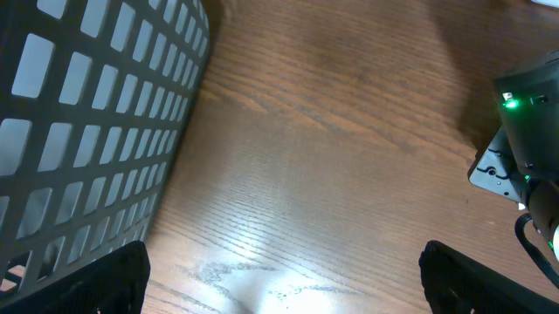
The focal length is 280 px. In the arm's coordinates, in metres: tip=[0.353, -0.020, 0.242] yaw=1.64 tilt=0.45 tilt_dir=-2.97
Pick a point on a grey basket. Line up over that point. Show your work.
Grey basket: at (103, 58)
Where the gripper would land: (291, 184)
Gap right in the image ~ -0.104 m
Gap up in the image ~ 0.088 m
Image right, in the arm's axes = (cos(yaw), sin(yaw)) = (cos(1.64), sin(1.64)) = (-0.069, 0.998)
Image up, in the arm's axes = (-sin(yaw), cos(yaw)) = (-0.998, -0.069)
Move = gap right * image right + gap up * image up = -0.104 * (-0.069, 0.998) + 0.088 * (-0.998, -0.069) = (-0.081, -0.110) m
New position = tip + move = (0.353, -0.020) + (-0.081, -0.110) = (0.272, -0.130) m
Length of the move = sqrt((-0.081)**2 + (-0.110)**2) = 0.137 m
Lined up before moving (within 0.02 m)? 0.137 >= 0.02, so no
